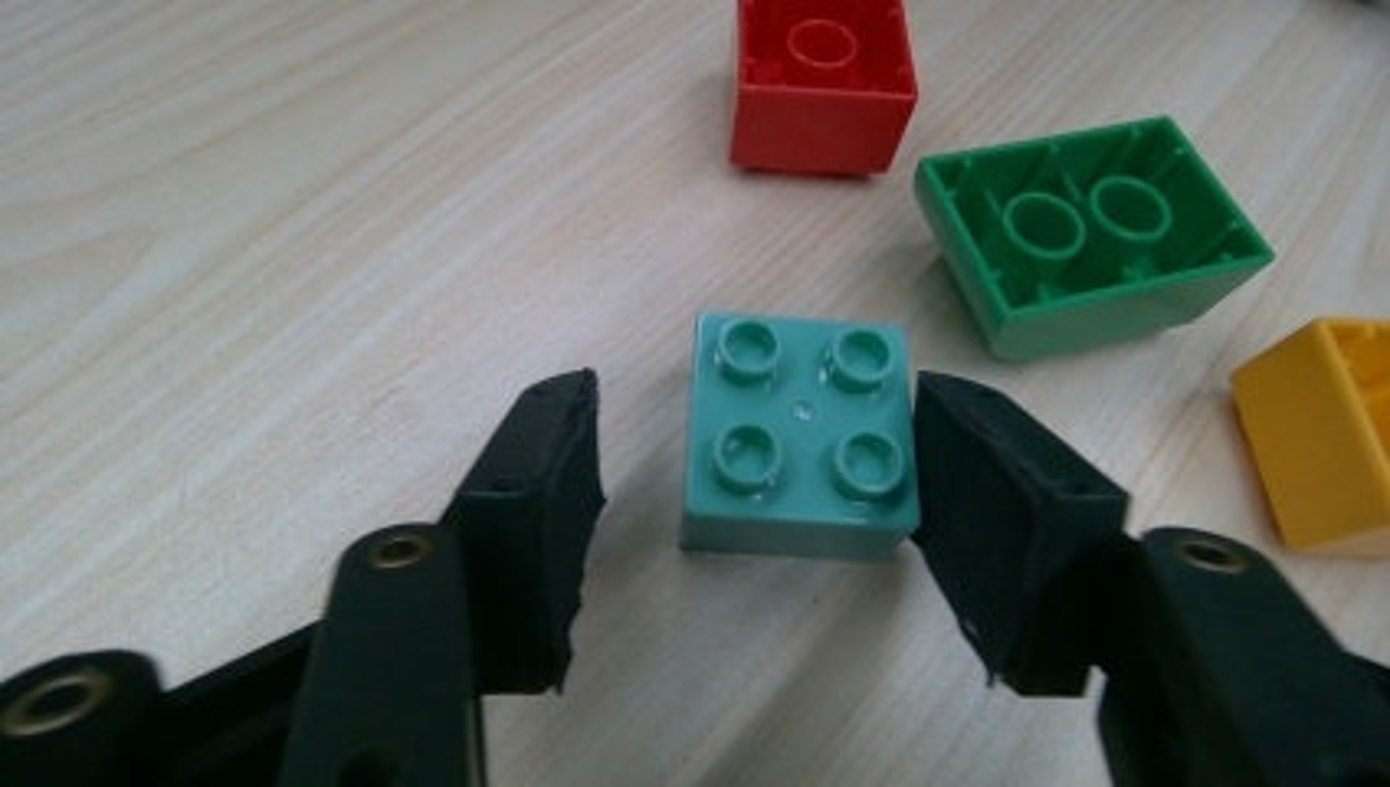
### Estimate the camera's range to the teal brick at column 801, row 441.
1) 71.9 centimetres
2) 18.2 centimetres
3) 36.2 centimetres
4) 9.2 centimetres
4)

### Check whether the width of the green brick at column 1090, row 237 is under 2.7 centimetres.
1) No
2) Yes
1)

### Tell me how far into the scene the red brick at column 824, row 83 sits, measured from the camera.
1) 50.8 centimetres
2) 25.9 centimetres
3) 13.2 centimetres
4) 6.7 centimetres
3)

### How far are the teal brick at column 801, row 441 and the orange brick at column 1322, row 431 from each other?
1) 8.1 centimetres
2) 3.4 centimetres
3) 5.2 centimetres
1)

### How long would a straight line from the green brick at column 1090, row 237 to the red brick at column 824, row 83 be?
1) 5.4 centimetres
2) 11.0 centimetres
1)

